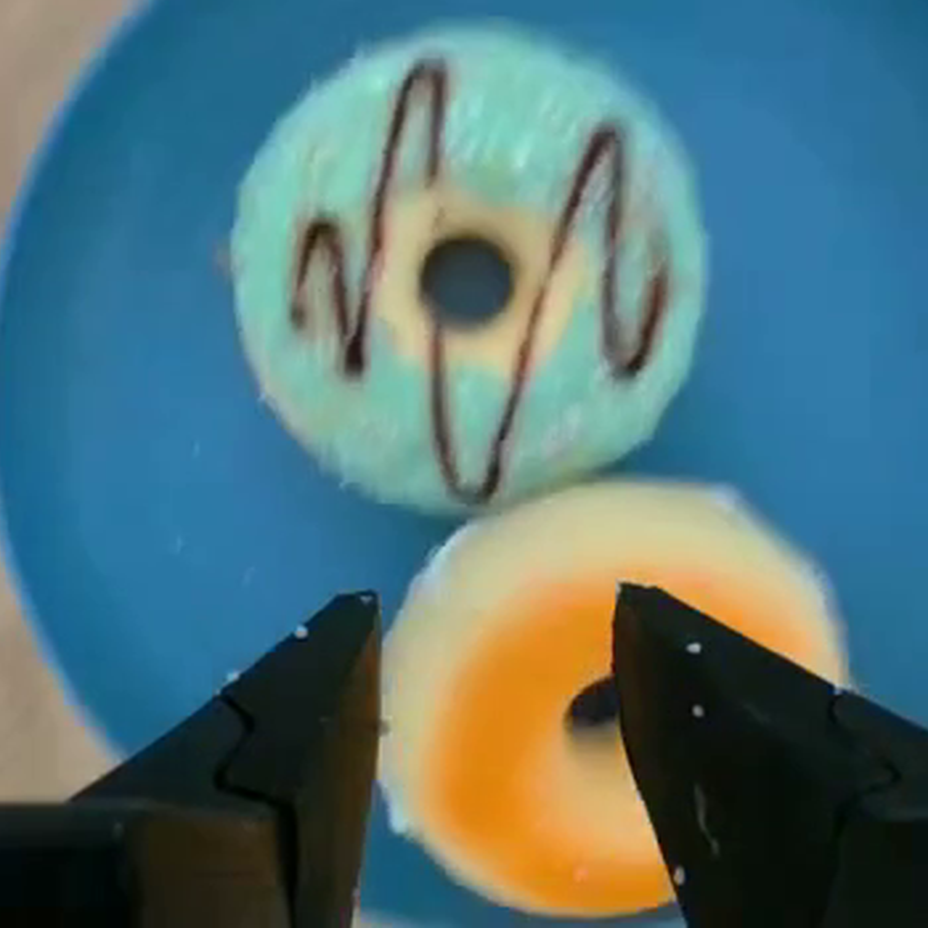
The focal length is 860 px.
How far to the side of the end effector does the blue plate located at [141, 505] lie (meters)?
left by 0.069

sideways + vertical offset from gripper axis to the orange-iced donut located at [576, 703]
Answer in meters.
right by 0.019, down by 0.036

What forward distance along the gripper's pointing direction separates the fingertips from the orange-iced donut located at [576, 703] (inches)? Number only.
1.2

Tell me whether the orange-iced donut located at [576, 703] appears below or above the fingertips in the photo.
below

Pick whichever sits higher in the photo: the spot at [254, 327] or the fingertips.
the spot at [254, 327]

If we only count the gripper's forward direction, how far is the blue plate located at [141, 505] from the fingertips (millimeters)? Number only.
77

